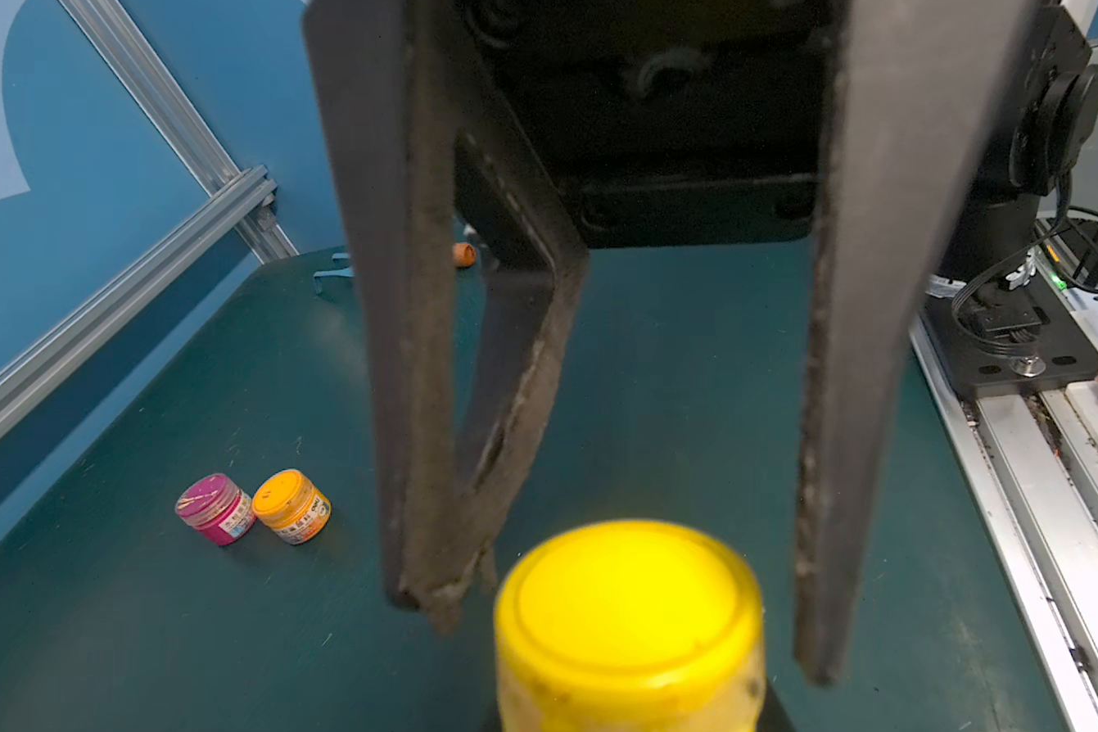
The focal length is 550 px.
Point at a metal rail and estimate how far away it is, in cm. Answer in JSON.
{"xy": [66, 338], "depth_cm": 46.9}
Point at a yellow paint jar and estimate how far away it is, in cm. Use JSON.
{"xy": [290, 502], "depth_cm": 33.3}
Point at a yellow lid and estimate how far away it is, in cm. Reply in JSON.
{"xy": [629, 607], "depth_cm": 6.7}
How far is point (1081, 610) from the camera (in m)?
0.222
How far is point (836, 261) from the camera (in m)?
0.063
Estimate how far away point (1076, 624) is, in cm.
22.0
